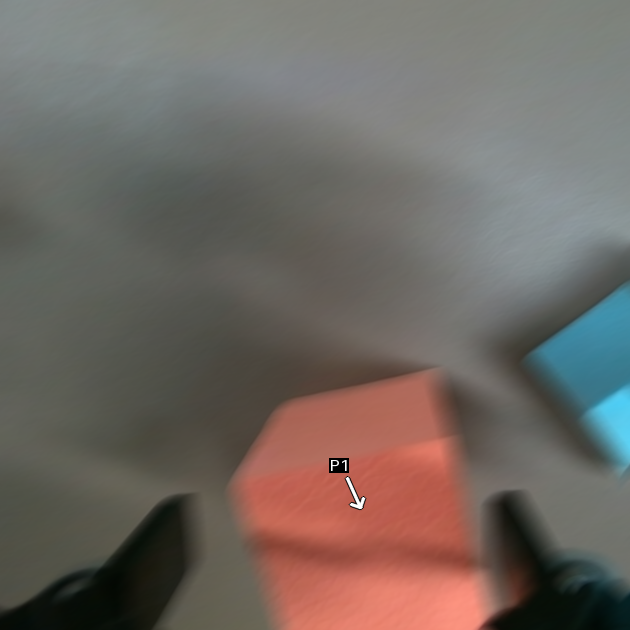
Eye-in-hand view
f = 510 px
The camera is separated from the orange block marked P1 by 5 inches.
